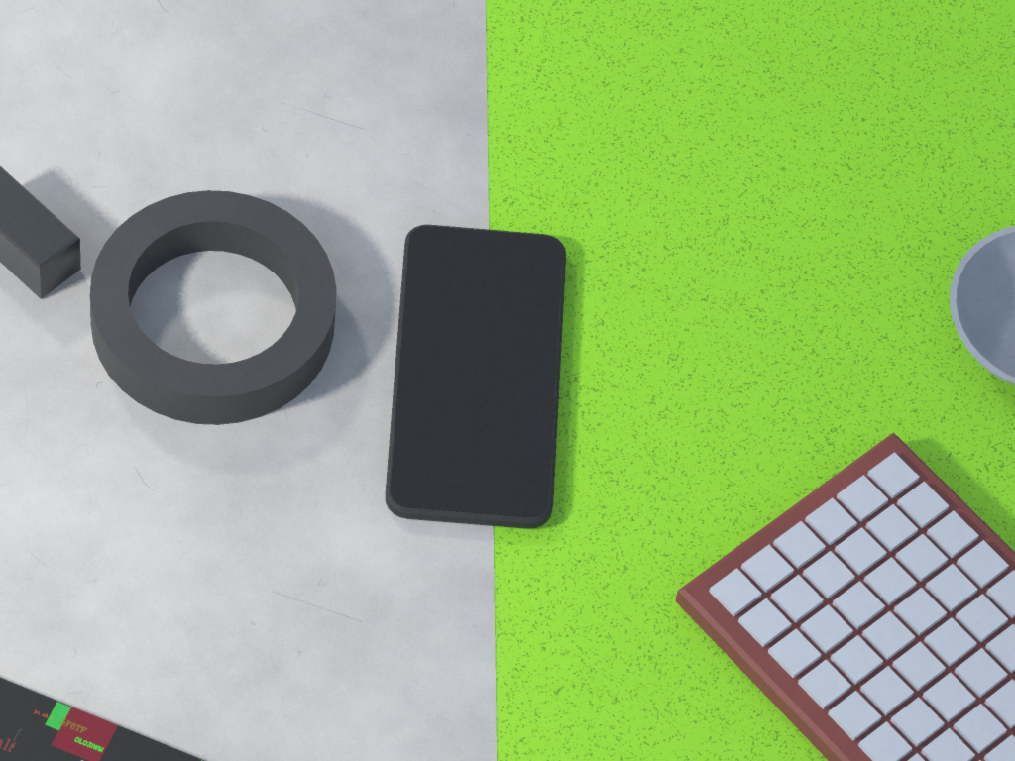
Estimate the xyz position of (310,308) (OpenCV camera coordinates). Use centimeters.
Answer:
(-8.8, -3.2, 175.0)

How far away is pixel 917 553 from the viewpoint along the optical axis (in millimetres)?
1715

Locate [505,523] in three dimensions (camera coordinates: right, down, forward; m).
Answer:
(-0.001, 0.063, 1.721)

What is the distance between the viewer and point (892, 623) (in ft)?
5.562

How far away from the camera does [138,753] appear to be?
1.644 m

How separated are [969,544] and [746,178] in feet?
0.722

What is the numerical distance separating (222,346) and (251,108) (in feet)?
0.434

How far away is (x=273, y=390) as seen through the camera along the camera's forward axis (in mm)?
1733

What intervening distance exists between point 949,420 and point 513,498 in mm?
205

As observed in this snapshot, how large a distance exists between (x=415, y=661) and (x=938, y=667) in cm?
22.4

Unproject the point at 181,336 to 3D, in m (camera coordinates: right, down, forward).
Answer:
(-0.146, -0.020, 1.765)

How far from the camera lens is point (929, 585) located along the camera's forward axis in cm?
170.7

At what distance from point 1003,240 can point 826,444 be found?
0.433 ft

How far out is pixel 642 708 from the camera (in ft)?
5.524

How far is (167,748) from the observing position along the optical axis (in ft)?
5.402

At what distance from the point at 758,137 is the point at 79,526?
1.242 ft

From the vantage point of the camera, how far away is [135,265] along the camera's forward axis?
1756 mm

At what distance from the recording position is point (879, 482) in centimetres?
173.3
